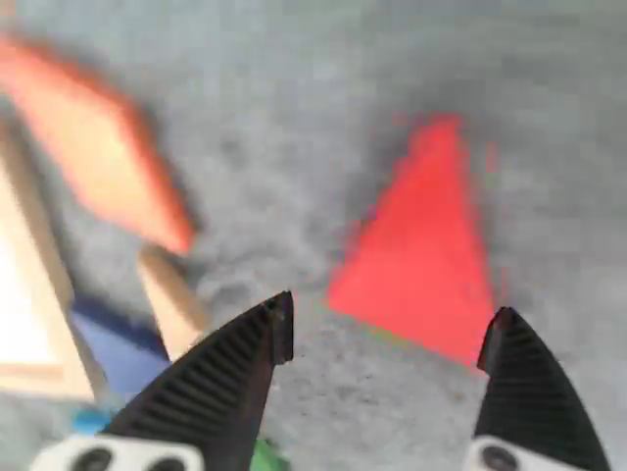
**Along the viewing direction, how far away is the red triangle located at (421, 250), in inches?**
About 5.2 inches.

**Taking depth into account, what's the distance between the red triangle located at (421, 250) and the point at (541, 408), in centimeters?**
Roughly 5.6 centimeters in a straight line.

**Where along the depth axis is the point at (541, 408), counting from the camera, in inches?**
I'd say 3.3 inches.

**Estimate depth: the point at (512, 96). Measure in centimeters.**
Depth: 11.0 centimeters.

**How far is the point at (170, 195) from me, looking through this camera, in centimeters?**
I'd say 13.5 centimeters.

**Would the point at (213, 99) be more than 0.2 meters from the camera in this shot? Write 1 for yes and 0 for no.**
0

